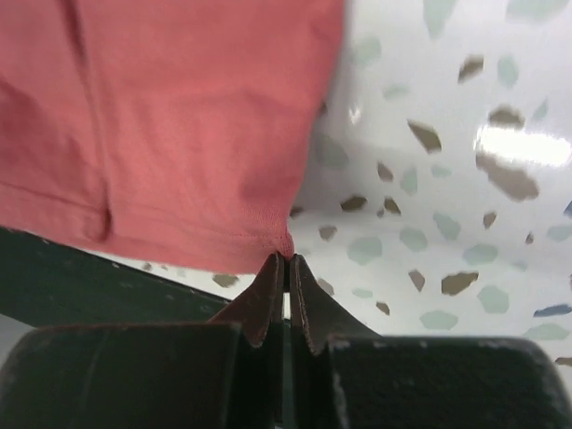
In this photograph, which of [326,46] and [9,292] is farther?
[9,292]

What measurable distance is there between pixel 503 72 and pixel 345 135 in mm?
68

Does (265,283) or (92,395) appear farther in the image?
(265,283)

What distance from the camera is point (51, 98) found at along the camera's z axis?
215mm

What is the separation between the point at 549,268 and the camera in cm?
16.8

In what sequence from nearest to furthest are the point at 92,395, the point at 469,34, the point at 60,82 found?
the point at 92,395 < the point at 469,34 < the point at 60,82

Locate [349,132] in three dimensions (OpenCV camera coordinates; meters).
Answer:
(0.030, -0.038, 0.171)

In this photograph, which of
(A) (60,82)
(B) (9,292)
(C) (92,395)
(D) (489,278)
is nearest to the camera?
(C) (92,395)

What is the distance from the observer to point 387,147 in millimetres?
168

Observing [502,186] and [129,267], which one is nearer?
[502,186]

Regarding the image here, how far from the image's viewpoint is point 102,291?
0.947 feet

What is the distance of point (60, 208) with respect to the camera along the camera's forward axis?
235 millimetres

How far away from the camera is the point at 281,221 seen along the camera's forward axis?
0.581 feet

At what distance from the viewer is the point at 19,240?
29.5cm

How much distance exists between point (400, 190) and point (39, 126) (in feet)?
0.704

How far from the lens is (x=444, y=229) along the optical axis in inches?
6.96

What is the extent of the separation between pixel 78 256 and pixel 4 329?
18.6cm

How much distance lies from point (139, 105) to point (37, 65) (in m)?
0.070

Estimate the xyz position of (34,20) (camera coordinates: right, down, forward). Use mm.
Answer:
(-134, -103, 196)

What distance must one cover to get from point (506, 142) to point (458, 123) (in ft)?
0.068

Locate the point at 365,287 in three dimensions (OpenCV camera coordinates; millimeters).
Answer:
(45, 42, 208)

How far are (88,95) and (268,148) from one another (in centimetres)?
10.9

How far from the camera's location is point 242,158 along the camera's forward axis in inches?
7.24
